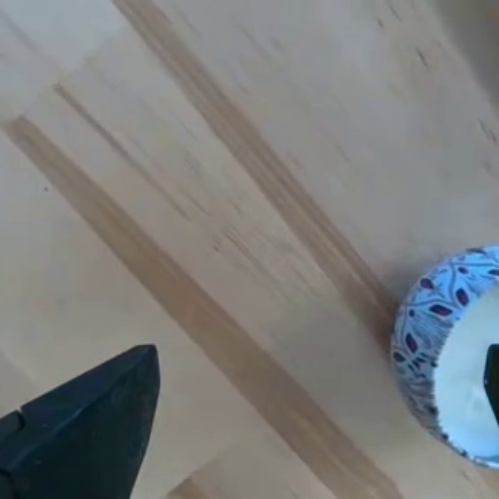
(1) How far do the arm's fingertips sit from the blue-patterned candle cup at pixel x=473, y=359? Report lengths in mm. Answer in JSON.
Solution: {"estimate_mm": 49}
